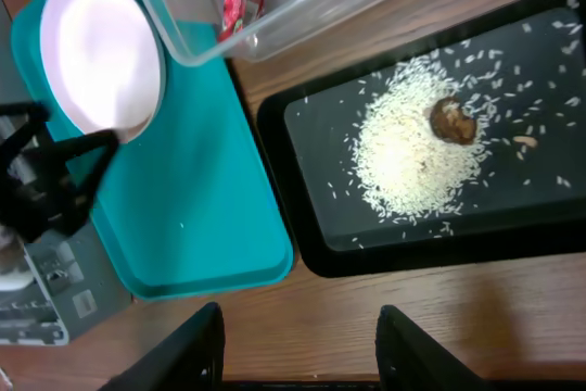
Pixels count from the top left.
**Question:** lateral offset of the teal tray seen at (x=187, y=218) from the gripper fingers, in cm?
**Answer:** Left: 14.6 centimeters.

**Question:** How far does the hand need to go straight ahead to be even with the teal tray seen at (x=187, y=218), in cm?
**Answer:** 32.7 centimeters.

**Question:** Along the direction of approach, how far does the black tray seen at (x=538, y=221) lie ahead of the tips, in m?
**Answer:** 0.193 meters.

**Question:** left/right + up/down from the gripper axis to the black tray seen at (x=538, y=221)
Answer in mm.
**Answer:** Right: 205 millimeters, down: 74 millimeters.

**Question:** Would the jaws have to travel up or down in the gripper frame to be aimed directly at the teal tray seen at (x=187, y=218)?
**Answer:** Down.

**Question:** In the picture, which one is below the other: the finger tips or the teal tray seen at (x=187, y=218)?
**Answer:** The finger tips.

